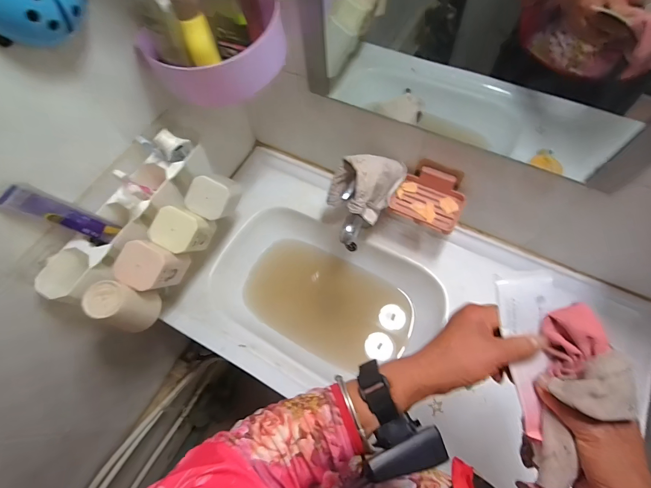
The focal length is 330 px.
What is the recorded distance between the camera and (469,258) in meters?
0.681

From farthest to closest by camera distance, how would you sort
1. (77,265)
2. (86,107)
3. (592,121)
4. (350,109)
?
1. (592,121)
2. (350,109)
3. (77,265)
4. (86,107)

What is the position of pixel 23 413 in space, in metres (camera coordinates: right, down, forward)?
(-0.510, 0.286, 0.552)

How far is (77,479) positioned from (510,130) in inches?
51.53

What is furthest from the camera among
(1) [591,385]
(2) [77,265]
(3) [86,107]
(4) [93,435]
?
(4) [93,435]

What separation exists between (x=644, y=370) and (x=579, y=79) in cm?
60.2

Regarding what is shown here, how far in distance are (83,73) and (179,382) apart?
0.779m

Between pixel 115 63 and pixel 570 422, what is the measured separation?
67.0cm

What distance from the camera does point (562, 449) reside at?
0.294 metres

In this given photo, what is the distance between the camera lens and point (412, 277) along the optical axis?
2.258ft

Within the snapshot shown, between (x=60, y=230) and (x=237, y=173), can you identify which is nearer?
(x=60, y=230)

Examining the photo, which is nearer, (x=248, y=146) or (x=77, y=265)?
(x=77, y=265)

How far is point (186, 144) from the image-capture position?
527 mm

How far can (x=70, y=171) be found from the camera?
468mm

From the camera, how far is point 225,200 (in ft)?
1.822

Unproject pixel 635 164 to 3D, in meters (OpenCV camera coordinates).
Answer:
(0.432, -0.110, 0.455)

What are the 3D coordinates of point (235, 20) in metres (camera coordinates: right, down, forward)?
(-0.108, -0.270, 0.394)

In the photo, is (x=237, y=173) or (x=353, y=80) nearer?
(x=237, y=173)

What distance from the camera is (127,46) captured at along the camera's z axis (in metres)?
0.451

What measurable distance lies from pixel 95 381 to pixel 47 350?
0.499 ft

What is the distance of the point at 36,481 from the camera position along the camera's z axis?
63.4 cm

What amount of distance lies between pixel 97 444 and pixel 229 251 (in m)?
0.540

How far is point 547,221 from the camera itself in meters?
0.610
